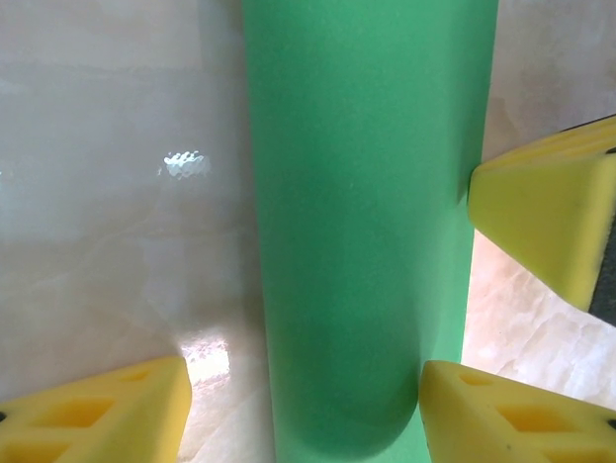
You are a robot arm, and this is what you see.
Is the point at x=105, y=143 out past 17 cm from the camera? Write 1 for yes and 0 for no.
0

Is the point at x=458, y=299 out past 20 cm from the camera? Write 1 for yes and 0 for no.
0

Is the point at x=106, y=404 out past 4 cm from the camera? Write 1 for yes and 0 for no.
1

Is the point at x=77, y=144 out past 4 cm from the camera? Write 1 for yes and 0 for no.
1

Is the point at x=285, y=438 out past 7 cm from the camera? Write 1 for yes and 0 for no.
1

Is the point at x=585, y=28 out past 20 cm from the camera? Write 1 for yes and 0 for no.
0

